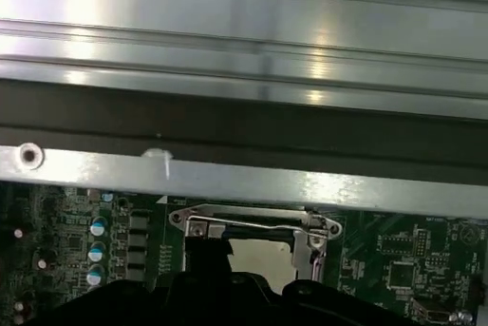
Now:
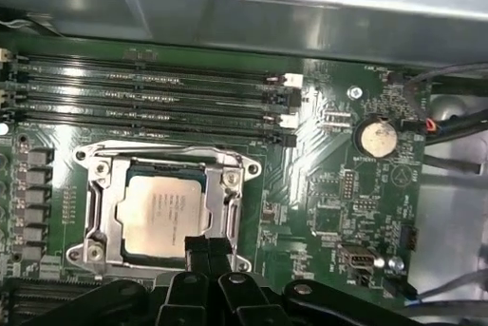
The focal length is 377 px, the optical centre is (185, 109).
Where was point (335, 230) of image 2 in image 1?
[408, 285]
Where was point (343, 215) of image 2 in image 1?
[416, 271]
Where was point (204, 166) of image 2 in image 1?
[293, 229]
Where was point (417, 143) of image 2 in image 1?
hidden
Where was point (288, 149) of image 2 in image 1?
hidden
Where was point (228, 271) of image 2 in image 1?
on the gripper
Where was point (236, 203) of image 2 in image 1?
[320, 262]
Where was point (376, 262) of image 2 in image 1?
[450, 318]
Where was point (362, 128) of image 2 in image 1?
hidden
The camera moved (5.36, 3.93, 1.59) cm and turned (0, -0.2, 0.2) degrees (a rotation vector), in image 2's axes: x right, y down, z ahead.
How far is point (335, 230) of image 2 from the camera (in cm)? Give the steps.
In image 1: (408, 285)
Lens distortion: small
Without the rotation = (408, 285) rotated by (0, 0.2, -0.2) degrees = (410, 285)
Disparity in x = 410 − 335 = 75 px
Pixels from centre = 410 − 185 = 225 px
Depth = (focal length × move right − pixels from centre × move ahead) ÷ disparity = (377 × 5.36 − 225 × 1.59) ÷ 75 = (2020.72 − 357.75) ÷ 75 = 1662.97 ÷ 75 = 22.2 cm
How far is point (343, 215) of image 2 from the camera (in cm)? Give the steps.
In image 1: (416, 271)
Lens distortion: small
Without the rotation = (416, 271) rotated by (0, 0.2, -0.2) degrees = (418, 271)
Disparity in x = 418 − 343 = 75 px
Pixels from centre = 418 − 185 = 233 px
Depth = (focal length × move right − pixels from centre × move ahead) ÷ disparity = (377 × 5.36 − 233 × 1.59) ÷ 75 = (2020.72 − 370.47) ÷ 75 = 1650.25 ÷ 75 = 22.0 cm
